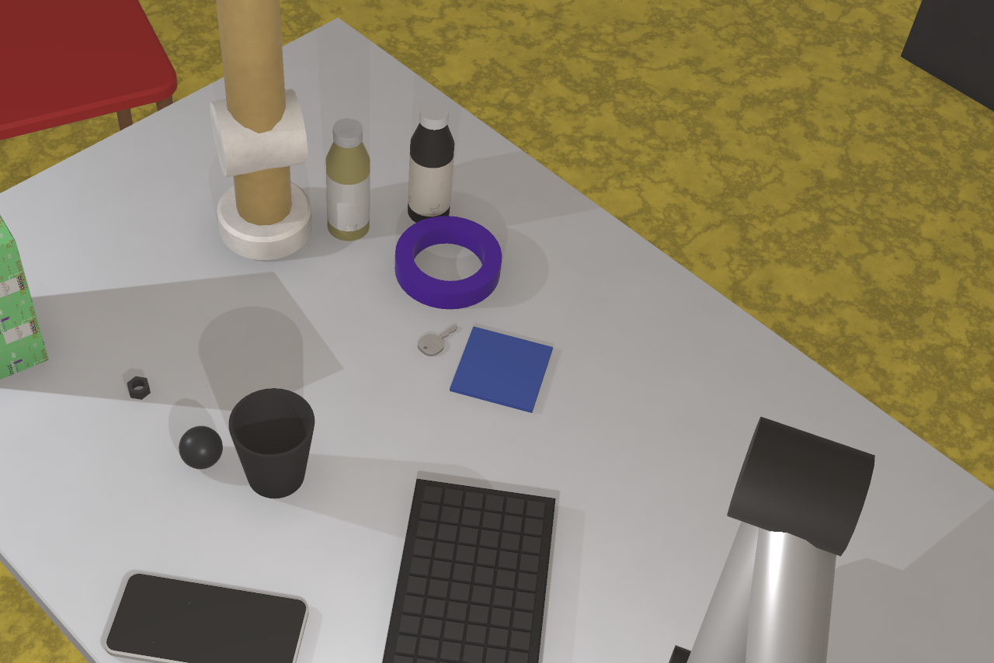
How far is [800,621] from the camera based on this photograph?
0.854 metres

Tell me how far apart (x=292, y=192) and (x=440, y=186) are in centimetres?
15.9

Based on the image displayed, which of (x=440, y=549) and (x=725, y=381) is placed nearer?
(x=440, y=549)

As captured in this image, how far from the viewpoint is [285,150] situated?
132.8cm

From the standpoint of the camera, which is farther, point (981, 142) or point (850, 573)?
point (981, 142)

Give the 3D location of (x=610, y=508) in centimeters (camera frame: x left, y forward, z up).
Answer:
(-10.6, 125.9, -16.6)

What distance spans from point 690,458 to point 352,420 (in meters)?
0.329

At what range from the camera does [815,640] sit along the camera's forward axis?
863mm

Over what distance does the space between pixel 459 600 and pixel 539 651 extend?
3.23 inches

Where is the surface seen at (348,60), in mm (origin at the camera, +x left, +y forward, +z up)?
(181, 1645, 331)

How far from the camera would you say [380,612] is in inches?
46.15

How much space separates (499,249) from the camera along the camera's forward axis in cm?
142.8

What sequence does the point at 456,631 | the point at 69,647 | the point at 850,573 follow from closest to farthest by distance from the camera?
the point at 456,631 → the point at 850,573 → the point at 69,647

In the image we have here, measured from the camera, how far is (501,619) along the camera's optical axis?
1.158 metres

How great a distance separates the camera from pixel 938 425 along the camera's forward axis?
2.475 m

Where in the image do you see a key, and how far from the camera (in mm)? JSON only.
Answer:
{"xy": [434, 342], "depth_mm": 1367}

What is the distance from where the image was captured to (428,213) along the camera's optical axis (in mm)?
1460

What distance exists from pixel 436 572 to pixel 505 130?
1.834 m

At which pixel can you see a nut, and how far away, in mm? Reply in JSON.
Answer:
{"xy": [136, 383], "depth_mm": 1303}
